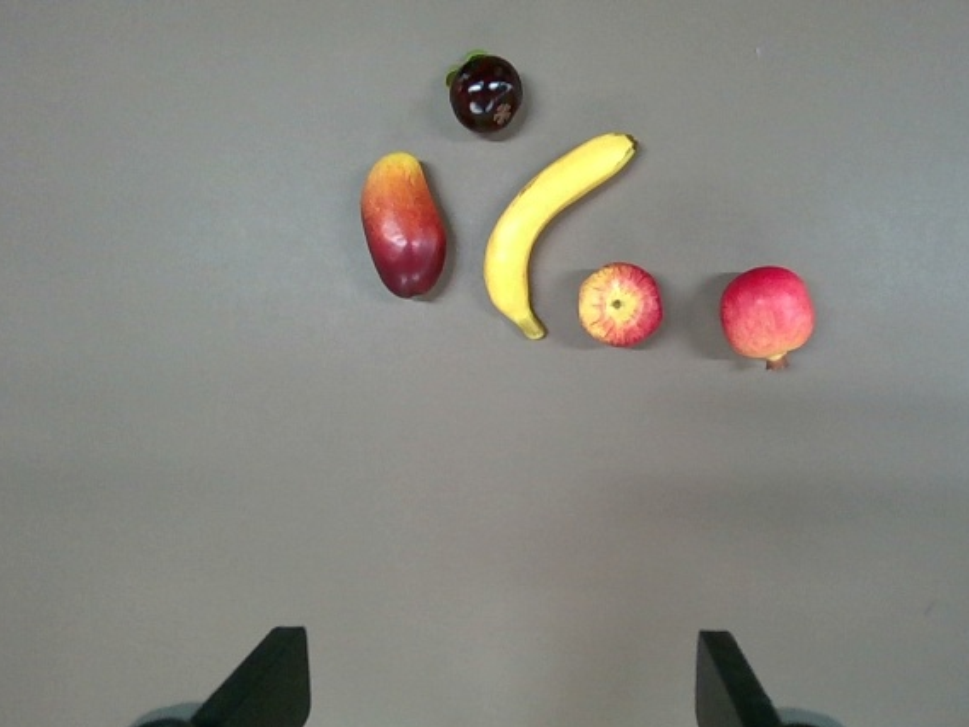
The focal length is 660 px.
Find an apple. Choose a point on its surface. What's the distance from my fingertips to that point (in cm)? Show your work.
Where the fingertips would meet: at (502, 665), depth ~ 16.4 cm
Apple: at (619, 293), depth ~ 54.2 cm
Forward = object depth - fingertip depth = 54.2 - 16.4 = 37.8 cm
Right of the fingertips ~ 7.2 cm
Down from the fingertips ~ -16.3 cm
Total distance = sqrt(forward**2 + right**2 + down**2) = sqrt(37.8**2 + 7.2**2 + (-16.3)**2) = 41.8 cm
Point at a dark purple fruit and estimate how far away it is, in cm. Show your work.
Position in the image: (487, 89)
Edges: (485, 55), (485, 131)
Apparent size = 131 - 55 = 76 px
True size ~ 5.9 cm
Distance = focal length * true size / apparent size = 660 * 5.9 / 76 = 51.2 cm
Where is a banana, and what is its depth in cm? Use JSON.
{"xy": [569, 177], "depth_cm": 55.4}
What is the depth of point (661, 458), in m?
0.630
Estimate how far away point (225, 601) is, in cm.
68.0
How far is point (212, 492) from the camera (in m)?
0.660
